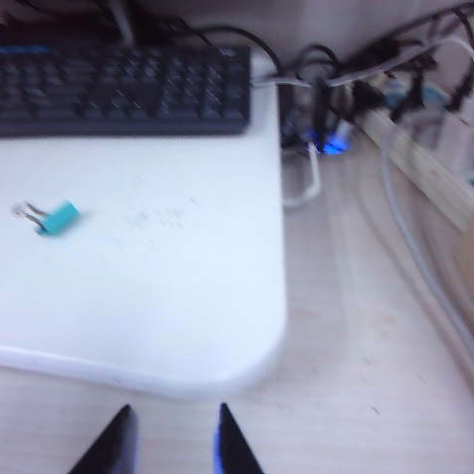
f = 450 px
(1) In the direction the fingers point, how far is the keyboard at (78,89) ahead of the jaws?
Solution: approximately 35.9 centimeters
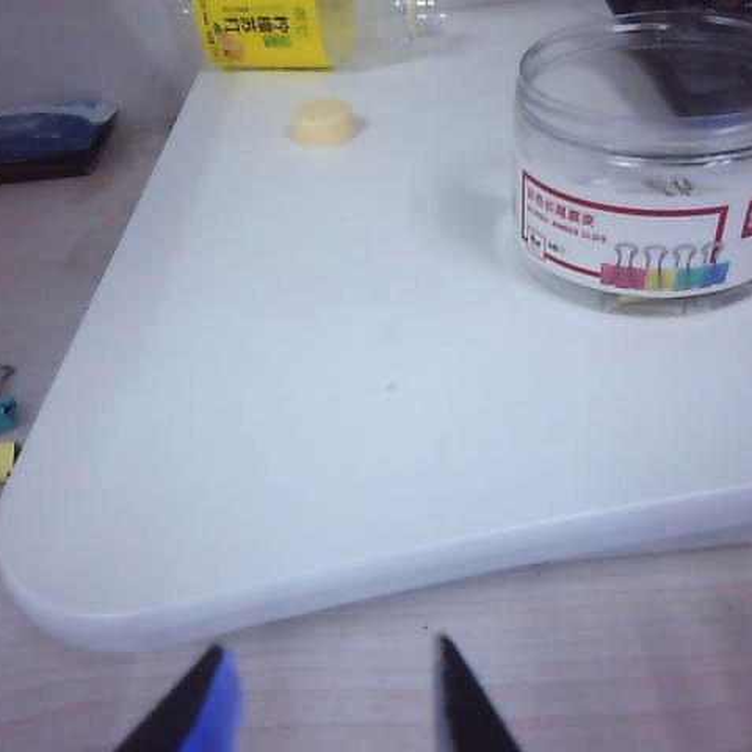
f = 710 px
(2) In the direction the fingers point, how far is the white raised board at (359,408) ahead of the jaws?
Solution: approximately 13.0 centimeters
